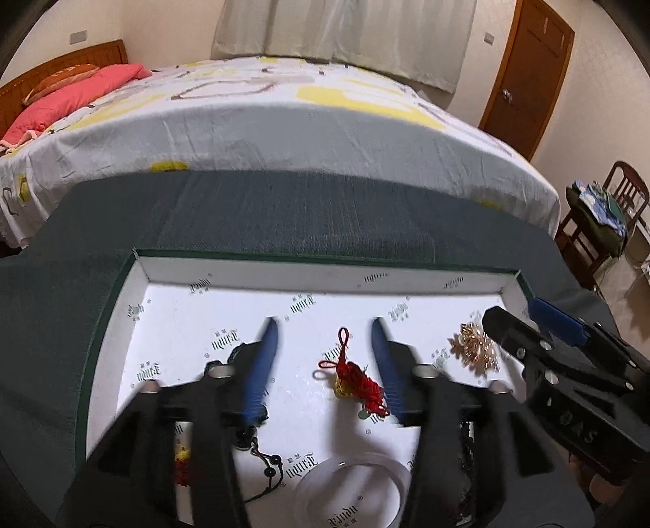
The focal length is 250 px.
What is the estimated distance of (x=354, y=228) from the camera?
0.261 metres

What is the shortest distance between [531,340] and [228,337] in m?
0.174

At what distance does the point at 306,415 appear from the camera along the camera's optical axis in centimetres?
12.4

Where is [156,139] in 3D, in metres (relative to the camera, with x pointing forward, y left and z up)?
(0.294, 0.268, 0.195)

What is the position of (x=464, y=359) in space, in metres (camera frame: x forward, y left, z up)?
(0.159, -0.106, -0.074)

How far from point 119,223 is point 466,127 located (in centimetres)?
68.7

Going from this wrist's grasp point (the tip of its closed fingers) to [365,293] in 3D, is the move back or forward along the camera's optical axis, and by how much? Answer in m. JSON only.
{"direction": "forward", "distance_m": 0.055}

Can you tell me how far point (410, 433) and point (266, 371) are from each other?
0.336 ft

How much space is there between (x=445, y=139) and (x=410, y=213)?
0.509 ft

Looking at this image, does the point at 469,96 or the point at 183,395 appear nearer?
the point at 183,395

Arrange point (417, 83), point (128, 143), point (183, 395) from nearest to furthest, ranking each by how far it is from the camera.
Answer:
1. point (183, 395)
2. point (128, 143)
3. point (417, 83)

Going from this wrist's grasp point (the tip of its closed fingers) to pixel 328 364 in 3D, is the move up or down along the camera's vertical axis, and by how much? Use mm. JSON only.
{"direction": "down", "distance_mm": 29}

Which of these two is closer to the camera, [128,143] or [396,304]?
[396,304]

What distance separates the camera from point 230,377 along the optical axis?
7.5 cm

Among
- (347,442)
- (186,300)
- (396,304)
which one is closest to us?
(347,442)

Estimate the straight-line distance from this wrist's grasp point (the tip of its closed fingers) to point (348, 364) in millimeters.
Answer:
25

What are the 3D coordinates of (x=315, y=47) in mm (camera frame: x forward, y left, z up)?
(1113, 59, 1320)

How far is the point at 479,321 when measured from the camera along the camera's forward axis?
18.4cm

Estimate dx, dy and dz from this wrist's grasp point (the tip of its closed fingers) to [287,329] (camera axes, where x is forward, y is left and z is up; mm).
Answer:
(28, 25, -9)

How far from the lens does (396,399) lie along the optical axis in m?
0.070

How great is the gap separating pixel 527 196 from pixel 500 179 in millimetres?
100

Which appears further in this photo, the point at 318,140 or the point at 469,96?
the point at 469,96

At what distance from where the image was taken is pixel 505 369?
15.4cm

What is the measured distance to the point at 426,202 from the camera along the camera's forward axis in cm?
32.8

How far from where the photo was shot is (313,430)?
0.387 ft

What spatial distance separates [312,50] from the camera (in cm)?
112.6
